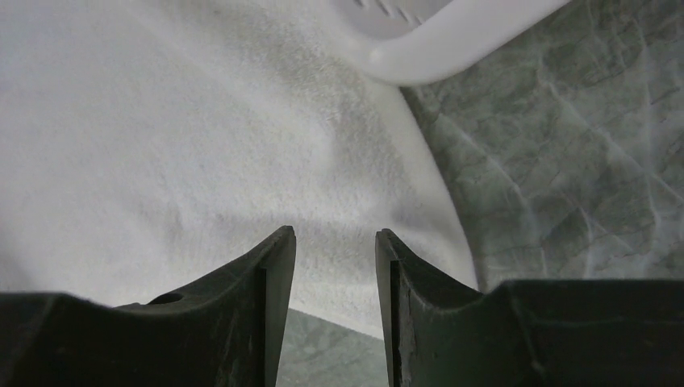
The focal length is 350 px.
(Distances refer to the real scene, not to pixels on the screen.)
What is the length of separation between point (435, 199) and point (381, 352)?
95 mm

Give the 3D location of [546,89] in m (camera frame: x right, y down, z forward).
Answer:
(0.072, -0.037, 0.126)

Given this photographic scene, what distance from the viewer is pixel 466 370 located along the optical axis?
0.141ft

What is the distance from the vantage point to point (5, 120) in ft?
1.043

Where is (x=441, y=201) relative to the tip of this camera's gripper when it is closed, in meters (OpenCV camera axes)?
(0.047, -0.015, 0.005)

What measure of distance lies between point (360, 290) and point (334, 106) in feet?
0.315

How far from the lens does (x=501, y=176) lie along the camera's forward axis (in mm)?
140

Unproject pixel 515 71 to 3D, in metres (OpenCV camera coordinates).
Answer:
(0.062, -0.045, 0.129)

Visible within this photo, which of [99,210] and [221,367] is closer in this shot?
[221,367]

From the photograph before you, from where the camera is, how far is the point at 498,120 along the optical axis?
0.136 metres

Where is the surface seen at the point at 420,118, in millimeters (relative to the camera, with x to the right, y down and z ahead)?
(31, -31, 149)

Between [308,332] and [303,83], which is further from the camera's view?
[308,332]

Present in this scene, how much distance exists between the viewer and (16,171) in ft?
1.097

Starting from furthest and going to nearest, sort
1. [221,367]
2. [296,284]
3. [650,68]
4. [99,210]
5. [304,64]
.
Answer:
[99,210]
[296,284]
[304,64]
[650,68]
[221,367]

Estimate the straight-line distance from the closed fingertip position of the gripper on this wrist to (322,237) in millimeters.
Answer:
41

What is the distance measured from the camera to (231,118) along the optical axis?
0.642 feet

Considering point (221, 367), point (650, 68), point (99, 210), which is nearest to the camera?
point (221, 367)

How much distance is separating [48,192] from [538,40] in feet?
1.298

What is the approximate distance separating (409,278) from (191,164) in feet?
0.592

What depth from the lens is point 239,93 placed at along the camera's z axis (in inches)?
7.42

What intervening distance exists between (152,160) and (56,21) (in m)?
0.123

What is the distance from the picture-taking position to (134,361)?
0.044 m

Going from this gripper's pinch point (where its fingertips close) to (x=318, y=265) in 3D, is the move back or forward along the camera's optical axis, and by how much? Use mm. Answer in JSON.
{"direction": "forward", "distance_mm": 46}

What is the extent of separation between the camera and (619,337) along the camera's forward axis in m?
0.031

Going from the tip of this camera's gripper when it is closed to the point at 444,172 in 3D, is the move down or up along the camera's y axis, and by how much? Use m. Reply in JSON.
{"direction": "up", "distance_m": 0.027}

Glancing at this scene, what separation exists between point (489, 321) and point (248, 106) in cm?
17.8

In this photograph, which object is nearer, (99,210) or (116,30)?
(116,30)
